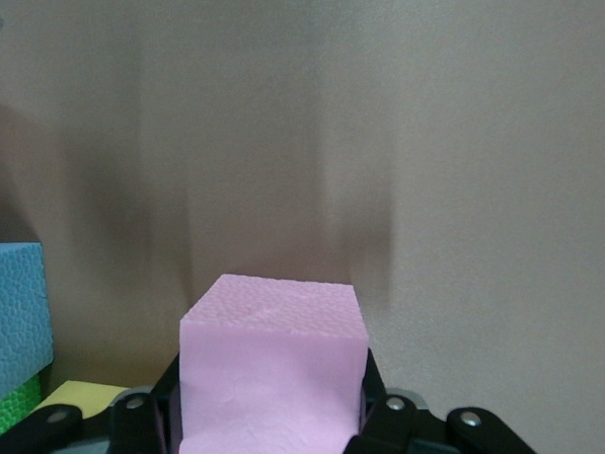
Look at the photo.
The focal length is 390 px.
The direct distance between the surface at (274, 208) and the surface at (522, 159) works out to 0.110 m.
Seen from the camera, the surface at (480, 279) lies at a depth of 0.177 m.
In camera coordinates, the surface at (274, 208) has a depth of 0.176 m.
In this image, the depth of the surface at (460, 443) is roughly 0.101 m.
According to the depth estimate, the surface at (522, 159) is 0.170 m from the camera.
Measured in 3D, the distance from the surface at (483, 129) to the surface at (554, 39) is 0.045 m.
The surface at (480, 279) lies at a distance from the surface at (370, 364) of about 0.073 m.
